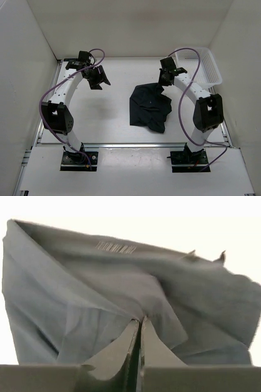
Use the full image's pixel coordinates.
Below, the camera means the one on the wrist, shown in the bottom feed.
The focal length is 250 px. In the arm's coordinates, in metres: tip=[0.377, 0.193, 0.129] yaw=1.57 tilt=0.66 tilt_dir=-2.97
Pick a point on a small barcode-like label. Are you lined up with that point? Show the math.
Small barcode-like label: pixel (115, 248)
Where the gripper would land if lowered straight down: (156, 293)
Offset right in the image ≈ -0.045 m
Offset up in the image ≈ 0.037 m
Image right, in the arm's axes = (cos(yaw), sin(yaw)) = (cos(1.57), sin(1.57)) = (0.001, 1.000)
Image up, in the arm's axes = (-sin(yaw), cos(yaw)) = (-1.000, 0.001)
Move = offset right * image right + offset up * image up = -0.045 * (0.001, 1.000) + 0.037 * (-1.000, 0.001) = (-0.037, -0.045) m
New position = tip + move = (0.377, 0.193) + (-0.037, -0.045) = (0.340, 0.148) m
Distance to move = sqrt((-0.037)^2 + (-0.045)^2) = 0.058 m
Lined up (within 0.02 m)? 0.058 >= 0.02, so no
